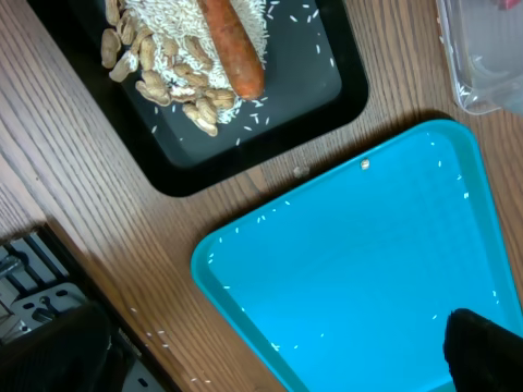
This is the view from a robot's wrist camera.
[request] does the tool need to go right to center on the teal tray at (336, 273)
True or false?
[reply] true
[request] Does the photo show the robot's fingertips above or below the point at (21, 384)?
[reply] above
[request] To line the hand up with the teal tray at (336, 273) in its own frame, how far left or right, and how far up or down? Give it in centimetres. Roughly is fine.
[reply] right 6cm; down 17cm
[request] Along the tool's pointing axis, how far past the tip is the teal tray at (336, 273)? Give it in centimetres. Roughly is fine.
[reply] 24cm
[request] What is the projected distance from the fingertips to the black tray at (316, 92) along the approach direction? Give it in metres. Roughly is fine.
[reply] 0.24m
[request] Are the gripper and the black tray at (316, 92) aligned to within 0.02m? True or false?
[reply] false
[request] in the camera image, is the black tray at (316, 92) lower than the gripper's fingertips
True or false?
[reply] false
